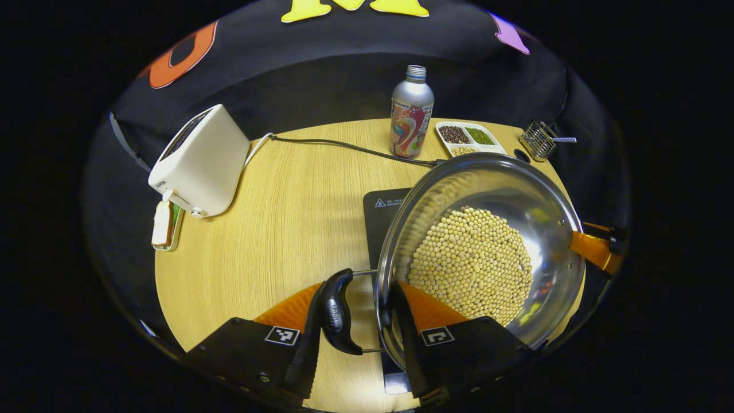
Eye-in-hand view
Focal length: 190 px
Determine whether the pot located at (482, 252) is located at a distance greater than 9.7 inches from the camera. True or false? false
Figure out whether the point at (495, 141) or the point at (444, 212) is nearer the camera. point at (444, 212)
Guess how far the point at (504, 216) is from the lens. [inches] Just the number. 7.2
i need the depth for the point at (349, 237)
[inches] Just the number. 9.1
Do you think the point at (223, 214) or the point at (511, 268) is closer to the camera? point at (511, 268)
At what distance from the camera does the point at (396, 127) appear (inches)? Just the number. 9.4
